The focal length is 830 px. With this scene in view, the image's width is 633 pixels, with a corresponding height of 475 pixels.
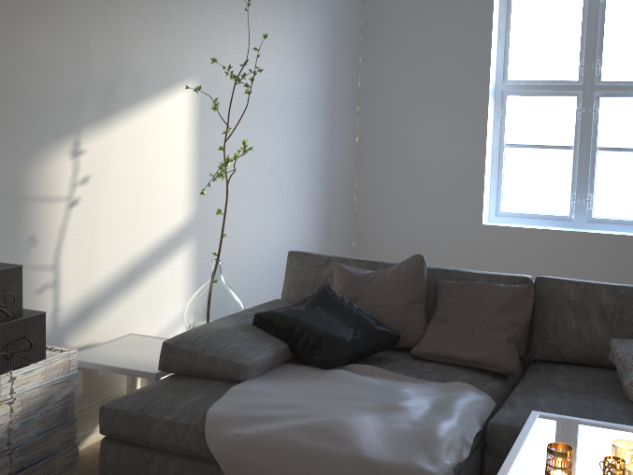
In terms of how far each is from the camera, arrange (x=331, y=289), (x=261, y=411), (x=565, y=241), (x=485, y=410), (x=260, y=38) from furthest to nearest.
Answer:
(x=565, y=241)
(x=260, y=38)
(x=331, y=289)
(x=485, y=410)
(x=261, y=411)

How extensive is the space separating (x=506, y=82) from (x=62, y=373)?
3881 millimetres

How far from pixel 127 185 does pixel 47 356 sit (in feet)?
3.10

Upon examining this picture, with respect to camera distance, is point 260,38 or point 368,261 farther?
point 260,38

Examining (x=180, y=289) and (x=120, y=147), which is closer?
(x=120, y=147)

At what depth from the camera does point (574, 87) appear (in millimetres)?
5463

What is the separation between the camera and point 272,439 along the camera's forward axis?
91.4 inches

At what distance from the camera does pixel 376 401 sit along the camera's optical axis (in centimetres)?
257

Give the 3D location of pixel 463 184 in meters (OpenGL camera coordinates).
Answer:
(1.00, 0.36, -5.63)

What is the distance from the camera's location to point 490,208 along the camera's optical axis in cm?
578

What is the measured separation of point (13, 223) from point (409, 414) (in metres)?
1.52

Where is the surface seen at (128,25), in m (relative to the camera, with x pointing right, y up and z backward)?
(-0.77, 0.87, -3.41)

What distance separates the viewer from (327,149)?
17.8 ft

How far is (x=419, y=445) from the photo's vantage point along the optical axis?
2262 millimetres

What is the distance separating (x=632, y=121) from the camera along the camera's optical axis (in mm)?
5385

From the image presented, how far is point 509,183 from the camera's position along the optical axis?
5751mm

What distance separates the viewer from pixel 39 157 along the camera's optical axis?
300 cm

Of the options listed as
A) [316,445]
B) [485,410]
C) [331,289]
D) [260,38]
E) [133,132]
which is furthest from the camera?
[260,38]

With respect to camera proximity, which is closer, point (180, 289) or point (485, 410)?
point (485, 410)

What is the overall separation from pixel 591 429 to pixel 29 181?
2.04 meters

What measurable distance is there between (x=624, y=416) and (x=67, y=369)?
1.82 metres

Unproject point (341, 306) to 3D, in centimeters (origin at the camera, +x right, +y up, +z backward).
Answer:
(10, -26, -316)

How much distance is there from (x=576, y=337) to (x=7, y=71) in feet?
7.44
